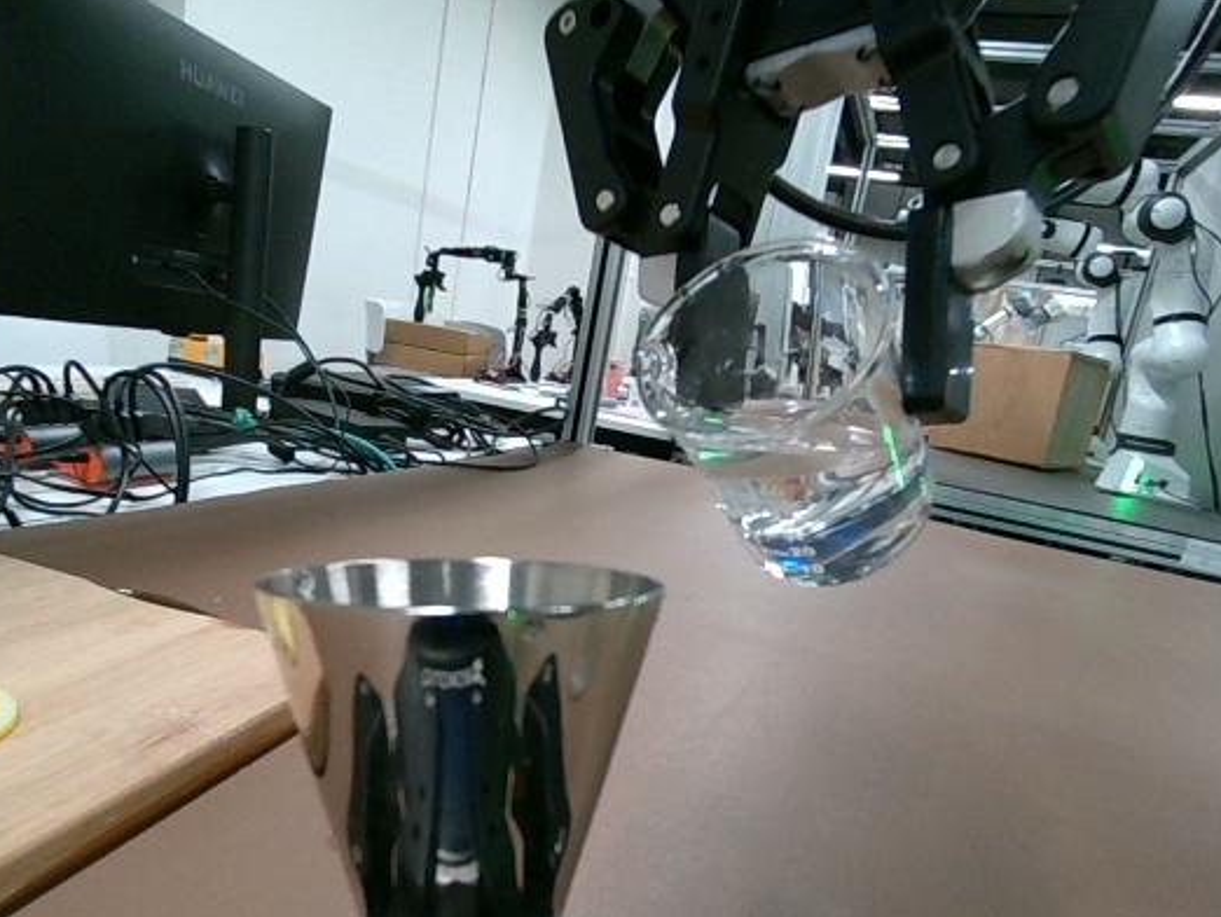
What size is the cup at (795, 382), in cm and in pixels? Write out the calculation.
Physical size ≈ 9.9 cm
Opposite edges: (711, 267), (910, 538)
Size in the image = √((910 − 711)² + (538 − 267)²) = 336 px
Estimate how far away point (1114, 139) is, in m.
0.220
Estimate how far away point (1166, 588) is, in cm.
105.3
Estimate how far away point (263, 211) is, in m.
1.010
